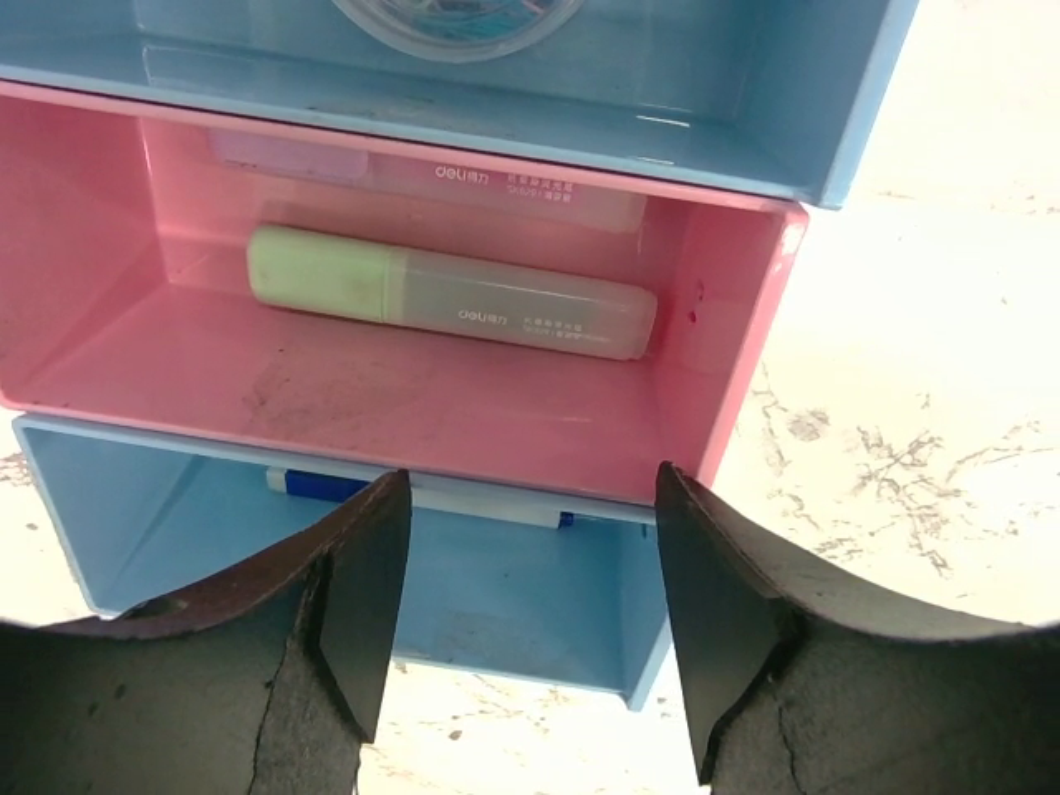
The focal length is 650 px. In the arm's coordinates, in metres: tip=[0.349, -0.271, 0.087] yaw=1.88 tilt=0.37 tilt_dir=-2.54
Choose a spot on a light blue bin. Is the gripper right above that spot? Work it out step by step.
Light blue bin: at (734, 95)
Where the gripper would land: (538, 452)
Gap right in the picture ≈ 0.045 m
Gap up in the picture ≈ 0.075 m
Picture right, in the arm's axes = (cos(yaw), sin(yaw)) = (cos(1.88), sin(1.88)) = (-0.304, 0.953)
Picture up, in the arm's axes = (-sin(yaw), cos(yaw)) = (-0.953, -0.304)
Move = gap right × picture right + gap up × picture up = 0.045 × (-0.304, 0.953) + 0.075 × (-0.953, -0.304) = (-0.085, 0.020) m
Goal = tip + move = (0.349, -0.271) + (-0.085, 0.020) = (0.264, -0.251) m
Length of the move = √((-0.085)² + 0.020²) = 0.087 m
Lined up (within 0.02 m)? 0.087 ≥ 0.02, so no
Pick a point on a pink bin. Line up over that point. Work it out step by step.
Pink bin: at (134, 323)
Where the gripper would land: (538, 452)
Gap right in the picture ≈ -0.118 m
Gap up in the picture ≈ 0.019 m
Picture right, in the arm's axes = (cos(yaw), sin(yaw)) = (cos(1.88), sin(1.88)) = (-0.304, 0.953)
Picture up, in the arm's axes = (-sin(yaw), cos(yaw)) = (-0.953, -0.304)
Move = gap right × picture right + gap up × picture up = -0.118 × (-0.304, 0.953) + 0.019 × (-0.953, -0.304) = (0.018, -0.118) m
Goal = tip + move = (0.349, -0.271) + (0.018, -0.118) = (0.367, -0.389) m
Length of the move = √(0.018² + (-0.118)²) = 0.119 m
Lined up before the move (within 0.02 m)? 0.119 ≥ 0.02, so no
